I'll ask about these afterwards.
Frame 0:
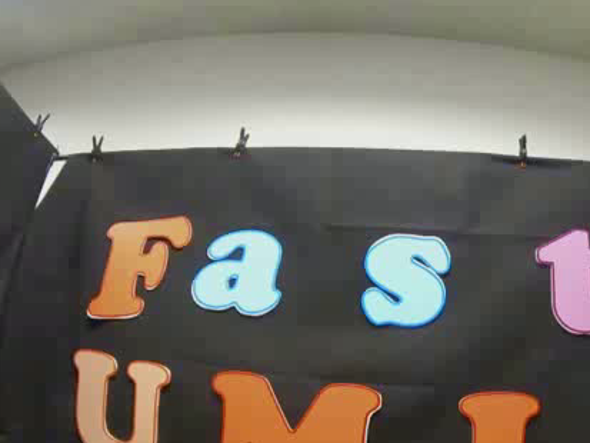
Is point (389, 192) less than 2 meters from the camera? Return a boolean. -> true
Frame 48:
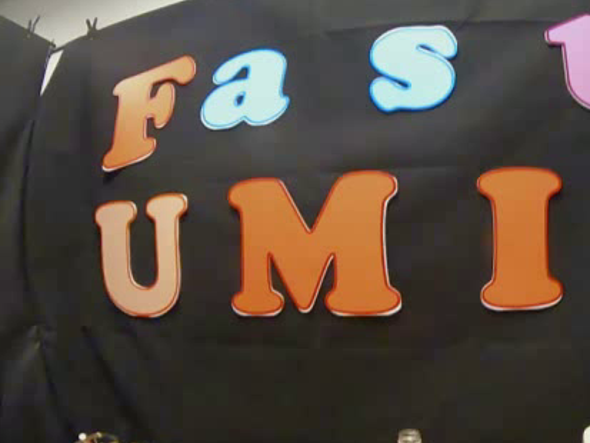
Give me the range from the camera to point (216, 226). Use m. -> 0.964
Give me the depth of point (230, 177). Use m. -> 0.968
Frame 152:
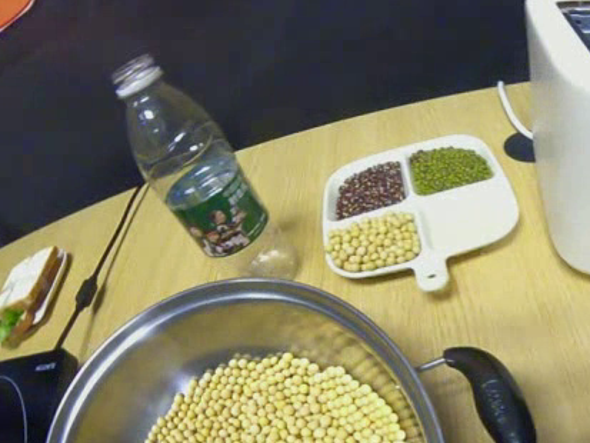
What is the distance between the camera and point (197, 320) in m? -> 0.302
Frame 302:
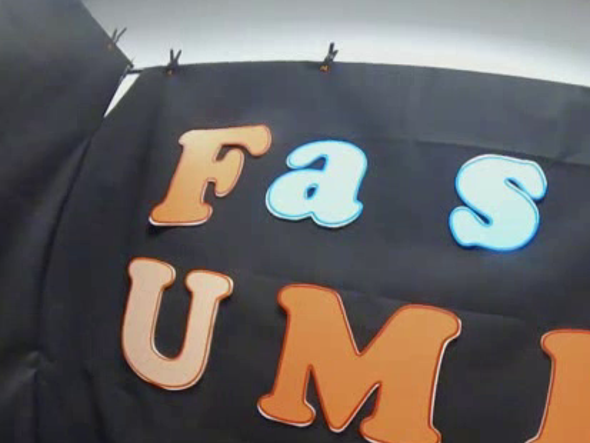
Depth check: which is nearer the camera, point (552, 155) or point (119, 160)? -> point (552, 155)
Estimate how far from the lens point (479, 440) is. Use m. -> 0.649
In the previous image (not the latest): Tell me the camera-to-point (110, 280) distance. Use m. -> 0.513
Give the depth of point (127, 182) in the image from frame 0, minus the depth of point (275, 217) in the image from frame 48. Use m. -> 0.344
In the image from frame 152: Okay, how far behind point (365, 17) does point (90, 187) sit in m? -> 0.217
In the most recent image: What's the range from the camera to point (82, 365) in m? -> 0.974
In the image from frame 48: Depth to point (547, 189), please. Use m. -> 0.749
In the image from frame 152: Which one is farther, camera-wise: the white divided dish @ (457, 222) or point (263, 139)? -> point (263, 139)
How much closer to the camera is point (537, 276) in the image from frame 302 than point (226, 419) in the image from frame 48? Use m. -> 0.183
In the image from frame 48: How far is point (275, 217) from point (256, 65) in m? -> 0.394
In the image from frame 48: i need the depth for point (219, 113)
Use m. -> 1.015
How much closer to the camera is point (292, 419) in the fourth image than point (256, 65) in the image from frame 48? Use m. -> 0.225
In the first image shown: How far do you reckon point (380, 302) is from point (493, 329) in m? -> 0.223
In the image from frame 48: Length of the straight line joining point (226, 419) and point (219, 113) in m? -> 0.727
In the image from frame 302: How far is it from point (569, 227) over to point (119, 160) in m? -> 1.114
